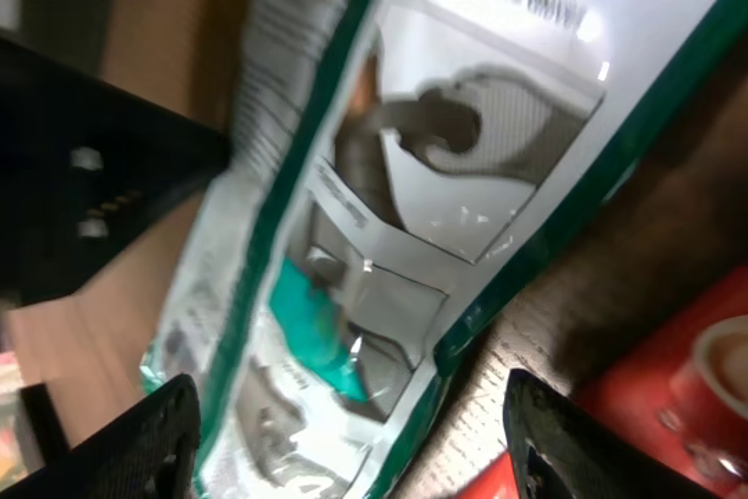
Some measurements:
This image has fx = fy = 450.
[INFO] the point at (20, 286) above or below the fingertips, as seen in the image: above
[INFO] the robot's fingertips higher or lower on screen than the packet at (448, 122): lower
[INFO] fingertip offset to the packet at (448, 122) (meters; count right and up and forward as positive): (0.020, 0.057, 0.016)
